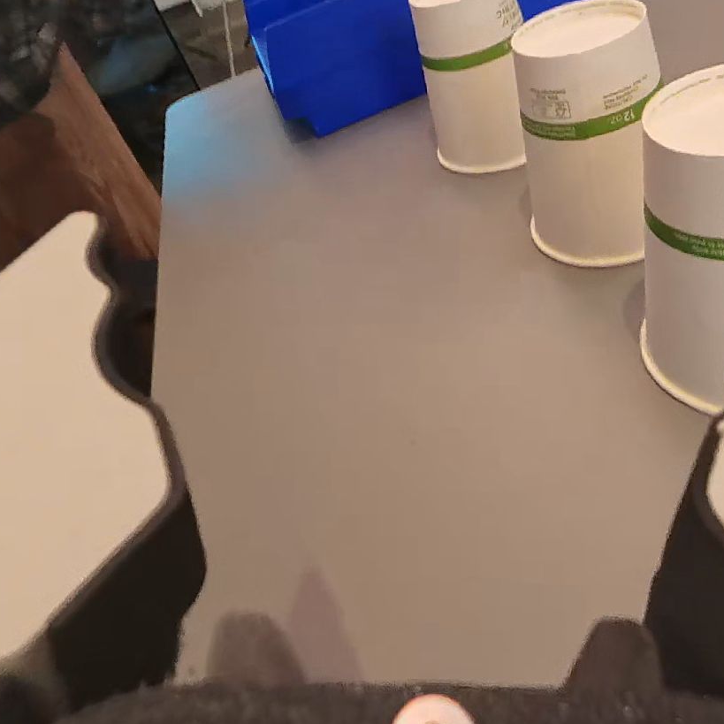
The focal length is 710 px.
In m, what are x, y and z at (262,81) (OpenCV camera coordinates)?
(-0.105, -0.303, 0.736)

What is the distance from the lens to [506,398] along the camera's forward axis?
1.027ft

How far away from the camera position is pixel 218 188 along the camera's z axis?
57.5 centimetres

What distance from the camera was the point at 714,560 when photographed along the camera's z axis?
0.224 feet

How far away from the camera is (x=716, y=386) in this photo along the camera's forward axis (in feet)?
0.855

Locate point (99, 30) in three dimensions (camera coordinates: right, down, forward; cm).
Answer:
(-22.2, -28.6, 59.6)

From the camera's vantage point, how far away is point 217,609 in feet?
0.969

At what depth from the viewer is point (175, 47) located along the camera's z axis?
2.237 m

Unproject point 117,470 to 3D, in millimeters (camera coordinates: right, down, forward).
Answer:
(-25, 10, 79)

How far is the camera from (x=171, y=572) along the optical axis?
77 millimetres

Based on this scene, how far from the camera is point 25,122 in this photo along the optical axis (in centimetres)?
78.2

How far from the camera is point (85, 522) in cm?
7.4
